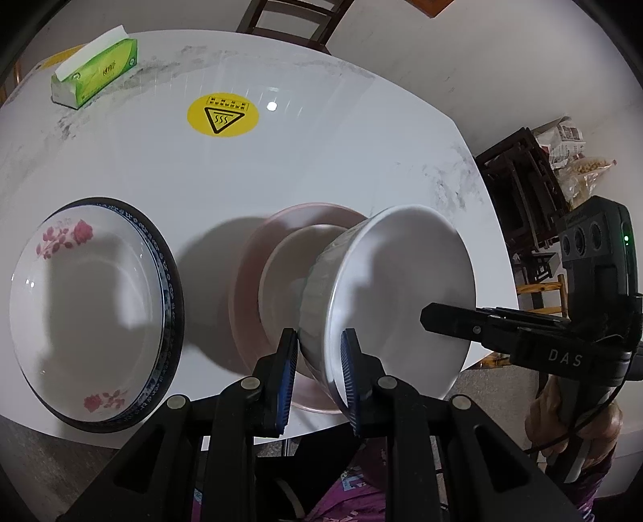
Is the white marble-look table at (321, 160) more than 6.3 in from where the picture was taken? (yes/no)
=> Yes
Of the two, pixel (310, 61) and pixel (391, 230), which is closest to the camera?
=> Looks like pixel (391, 230).
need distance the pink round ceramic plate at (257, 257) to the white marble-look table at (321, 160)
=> 8.5 in
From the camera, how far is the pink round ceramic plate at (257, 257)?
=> The pink round ceramic plate at (257, 257) sits about 6.0 in away.
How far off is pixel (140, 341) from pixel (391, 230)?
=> About 8.2 in.
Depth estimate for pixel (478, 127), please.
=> Pixel (478, 127) sits about 54.6 in away.
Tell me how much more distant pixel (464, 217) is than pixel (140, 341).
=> By about 11.7 in.
